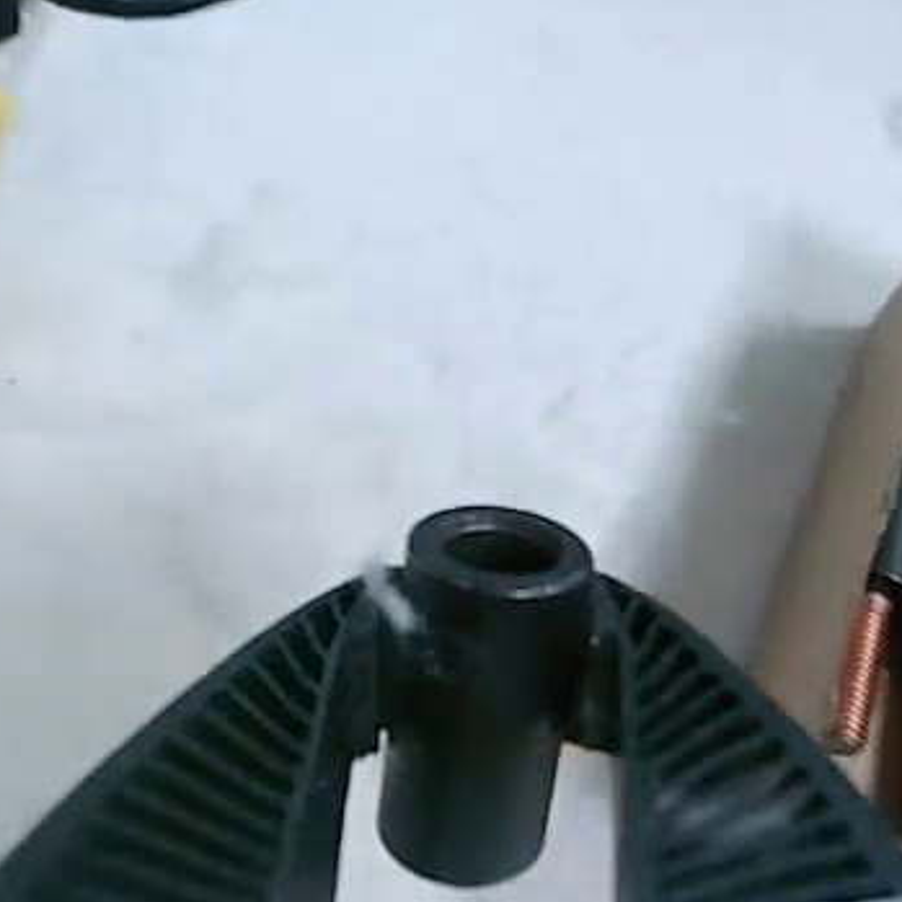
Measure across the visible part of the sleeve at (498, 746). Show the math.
Actual size ≈ 4.2 cm
Opposite edges: (476, 508), (510, 876)
Size in the image = √((510 - 476)² + (876 - 508)²) = 370 px
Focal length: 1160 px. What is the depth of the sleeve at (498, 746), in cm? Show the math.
Distance = focal length × actual size / size in the image = 1160 × 4.2 / 370 = 13.2 cm
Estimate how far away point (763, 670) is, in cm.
20.7
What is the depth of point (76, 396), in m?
0.218
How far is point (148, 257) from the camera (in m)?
0.239
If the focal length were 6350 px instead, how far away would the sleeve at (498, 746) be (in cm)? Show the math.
Distance = focal length × actual size / size in the image = 6350 × 4.2 / 370 = 72.1 cm
